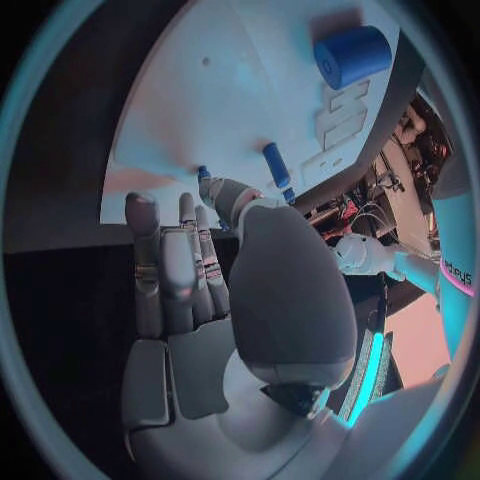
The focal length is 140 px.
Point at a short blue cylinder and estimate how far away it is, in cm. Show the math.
Position in the image: (280, 175)
Edge pixels: (268, 145), (285, 186)
Size in the image = sqrt((285 - 268)**2 + (186 - 145)**2) = 44 px
Physical size ~ 3.9 cm
Distance from the camera = focal length * physical size / size in the image = 140 * 3.9 / 44 = 12.4 cm
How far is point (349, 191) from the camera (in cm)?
55.1
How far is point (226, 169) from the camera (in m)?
0.145
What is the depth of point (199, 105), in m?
0.075
